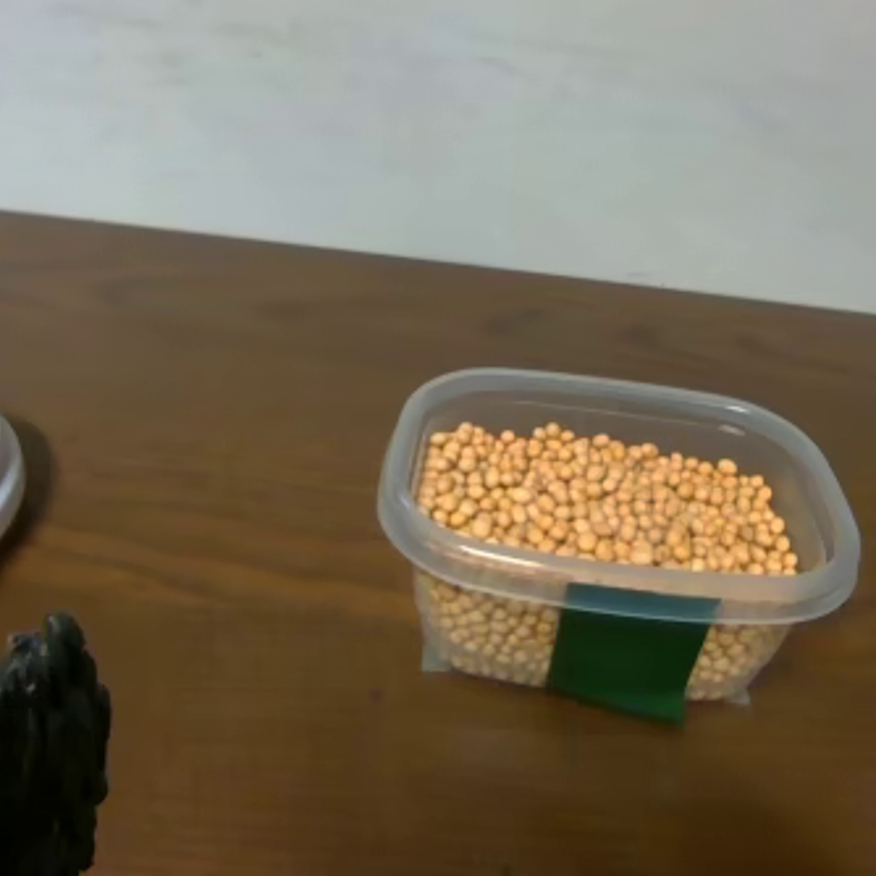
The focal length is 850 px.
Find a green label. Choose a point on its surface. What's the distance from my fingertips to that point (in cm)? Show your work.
Where the fingertips would meet: at (504, 712), depth ≈ 9.5 cm
Green label: at (622, 664), depth ≈ 27.9 cm
Ahead = object depth - fingertip depth = 27.9 - 9.5 = 18.4 cm
Right of the fingertips ≈ 3.9 cm
Down from the fingertips ≈ 5.2 cm
Straight-line distance = √(ahead² + right² + down²) = √(18.4² + 3.9² + 5.2²) = 19.5 cm
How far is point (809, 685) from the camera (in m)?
0.322
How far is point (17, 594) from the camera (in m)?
0.312
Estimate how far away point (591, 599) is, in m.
0.251
